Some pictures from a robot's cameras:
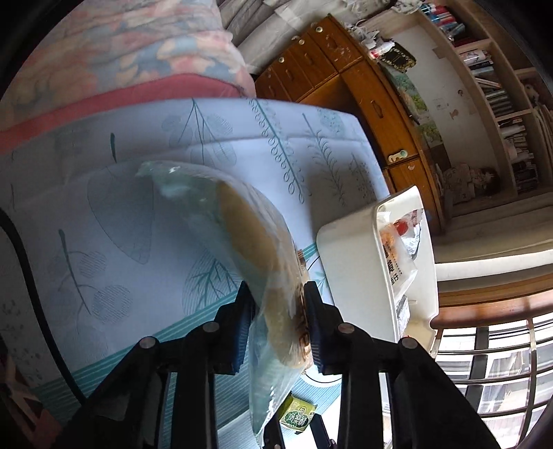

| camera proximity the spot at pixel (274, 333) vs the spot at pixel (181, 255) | the spot at pixel (274, 333) |
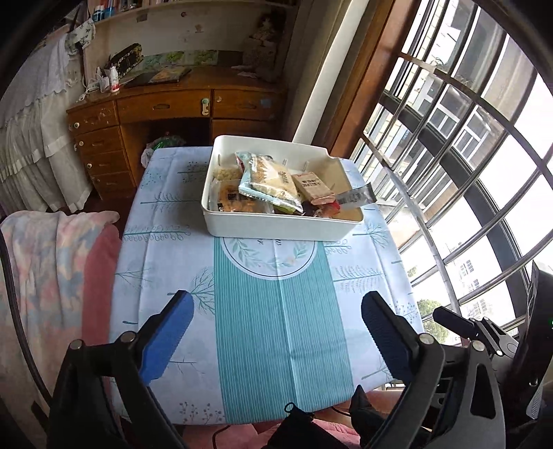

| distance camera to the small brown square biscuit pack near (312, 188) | 43.9 cm |
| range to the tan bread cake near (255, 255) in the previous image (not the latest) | 10.0 cm |
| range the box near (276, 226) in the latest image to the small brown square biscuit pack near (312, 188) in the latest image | 13.2 cm |
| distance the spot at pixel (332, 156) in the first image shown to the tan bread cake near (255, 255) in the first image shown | 26.7 cm |
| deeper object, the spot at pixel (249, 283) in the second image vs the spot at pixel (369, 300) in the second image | the spot at pixel (249, 283) in the second image |
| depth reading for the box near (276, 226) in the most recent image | 37.2 cm |
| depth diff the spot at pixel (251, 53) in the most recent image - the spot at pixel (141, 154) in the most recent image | -18.9 cm |
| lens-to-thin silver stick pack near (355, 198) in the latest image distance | 40.3 cm |
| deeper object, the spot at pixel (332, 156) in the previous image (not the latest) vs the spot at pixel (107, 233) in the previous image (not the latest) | the spot at pixel (332, 156) in the previous image (not the latest) |
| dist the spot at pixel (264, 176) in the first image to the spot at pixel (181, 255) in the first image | 12.2 cm |
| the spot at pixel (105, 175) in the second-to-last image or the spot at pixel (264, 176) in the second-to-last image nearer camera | the spot at pixel (105, 175) in the second-to-last image |
